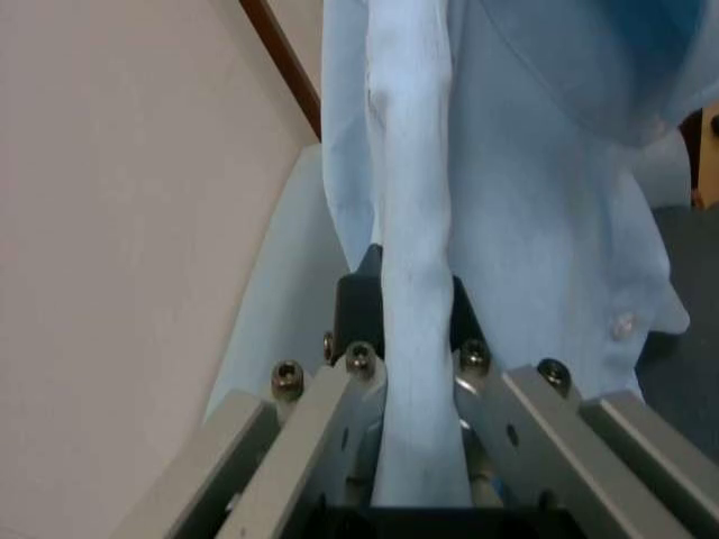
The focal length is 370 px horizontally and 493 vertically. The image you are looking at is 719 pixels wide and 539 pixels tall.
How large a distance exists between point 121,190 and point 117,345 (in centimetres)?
16.1

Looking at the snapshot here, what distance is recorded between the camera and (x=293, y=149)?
0.819 metres

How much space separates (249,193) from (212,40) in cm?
22.6

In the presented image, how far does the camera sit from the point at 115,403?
0.441 meters

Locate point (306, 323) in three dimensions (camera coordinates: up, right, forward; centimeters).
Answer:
(-7.0, -8.9, 64.3)

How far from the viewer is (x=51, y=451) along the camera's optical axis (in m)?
0.386

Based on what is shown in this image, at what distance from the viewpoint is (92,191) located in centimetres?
46.7

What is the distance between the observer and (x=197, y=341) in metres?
0.545

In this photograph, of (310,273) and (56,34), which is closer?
(56,34)

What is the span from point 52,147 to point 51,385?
8.48 inches

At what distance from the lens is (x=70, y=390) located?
410mm

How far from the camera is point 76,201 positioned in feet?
1.480

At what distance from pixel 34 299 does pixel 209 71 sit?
0.407 meters

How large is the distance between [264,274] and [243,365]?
137mm

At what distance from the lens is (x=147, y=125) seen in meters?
0.545

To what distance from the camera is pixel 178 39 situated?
24.27 inches

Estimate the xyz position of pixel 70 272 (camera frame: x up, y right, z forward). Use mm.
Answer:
(-1, -344, 432)

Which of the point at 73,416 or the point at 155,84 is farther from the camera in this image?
the point at 155,84

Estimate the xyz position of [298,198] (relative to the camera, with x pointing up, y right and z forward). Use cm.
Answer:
(11.3, -12.0, 74.9)

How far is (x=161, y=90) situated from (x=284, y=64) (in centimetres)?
29.8

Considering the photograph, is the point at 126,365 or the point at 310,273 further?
the point at 310,273
